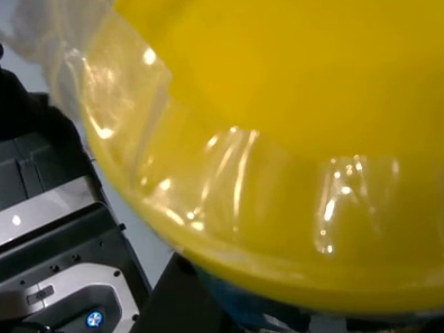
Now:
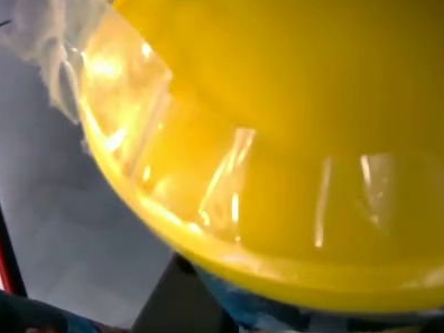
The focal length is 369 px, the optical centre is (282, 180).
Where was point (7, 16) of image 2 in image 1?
out of view
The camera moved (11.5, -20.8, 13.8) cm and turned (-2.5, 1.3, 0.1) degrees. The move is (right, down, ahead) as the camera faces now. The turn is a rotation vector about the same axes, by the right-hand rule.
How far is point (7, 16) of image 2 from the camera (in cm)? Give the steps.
Same point in image 1: out of view, so can't triangulate
Depth ≈ 42.5 cm
